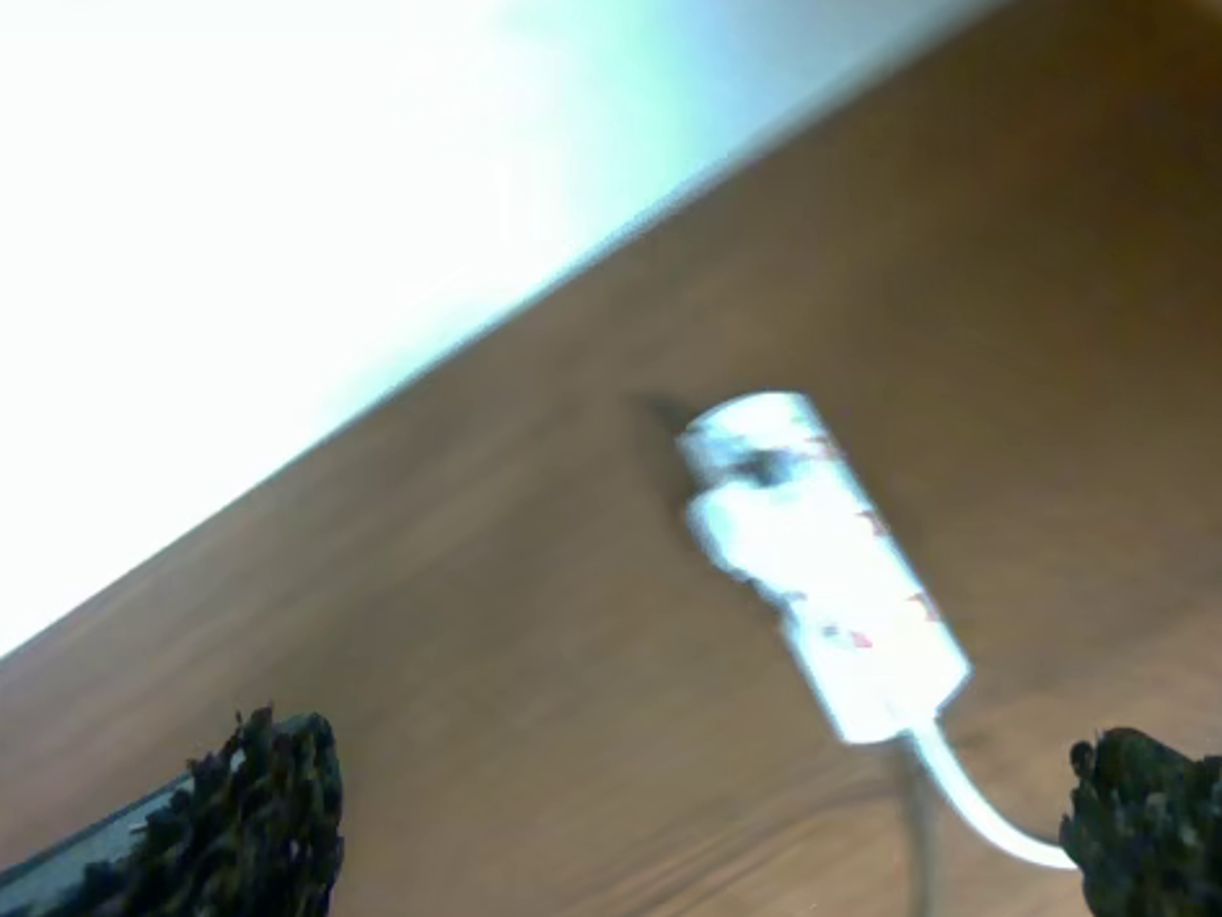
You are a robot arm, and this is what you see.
**Question:** Hey, how wide's the white adapter block?
(A) 8cm
(B) 13cm
(C) 3cm
(D) 5cm
**Answer:** A

**Question:** What distance is the white adapter block from the camera at?
(A) 44cm
(B) 29cm
(C) 13cm
(D) 19cm
**Answer:** A

**Question:** How far does the white adapter block extend at its longest?
(A) 41cm
(B) 22cm
**Answer:** B

